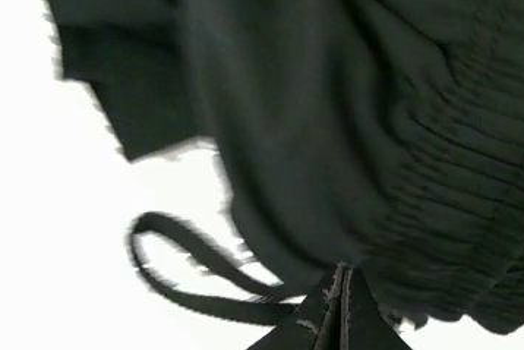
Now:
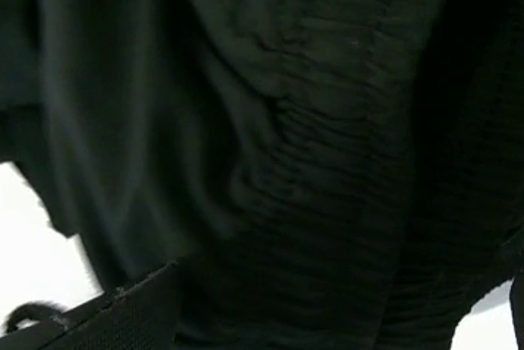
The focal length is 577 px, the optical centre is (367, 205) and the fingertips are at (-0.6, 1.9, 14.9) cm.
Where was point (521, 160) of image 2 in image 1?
out of view
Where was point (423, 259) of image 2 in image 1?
out of view
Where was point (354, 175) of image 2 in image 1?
out of view
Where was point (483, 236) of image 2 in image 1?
out of view
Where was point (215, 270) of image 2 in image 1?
[365, 196]
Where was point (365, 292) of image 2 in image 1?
[513, 233]
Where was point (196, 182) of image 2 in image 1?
[362, 112]
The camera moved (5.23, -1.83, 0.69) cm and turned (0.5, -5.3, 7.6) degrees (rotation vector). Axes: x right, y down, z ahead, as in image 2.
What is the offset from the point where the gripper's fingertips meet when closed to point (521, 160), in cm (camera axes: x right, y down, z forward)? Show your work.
In image 1: out of view, so can't triangulate
Estimated depth: about 13.1 cm
Right of the camera = (x - centre x) * depth / focal length = (521 - 367) * 13.1 / 577 = 3.5 cm
Down from the camera = (y - centre y) * depth / focal length = (160 - 205) * 13.1 / 577 = -1.0 cm
From the fingertips = (right, down, depth) - fingertips = (3.5, -1.0, 13.1) - (-0.6, 1.9, 14.9) = (4.1, -2.9, -1.8) cm
Is that point where the fingertips would close? no
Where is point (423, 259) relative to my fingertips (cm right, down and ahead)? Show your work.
In image 1: out of view, so can't triangulate
Estimated depth: about 13.7 cm
Right of the camera = (x - centre x) * depth / focal length = (423 - 367) * 13.7 / 577 = 1.3 cm
Down from the camera = (y - centre y) * depth / focal length = (259 - 205) * 13.7 / 577 = 1.3 cm
From the fingertips = (right, down, depth) - fingertips = (1.3, 1.3, 13.7) - (-0.6, 1.9, 14.9) = (1.9, -0.6, -1.2) cm
Is that point where the fingertips would close? maybe
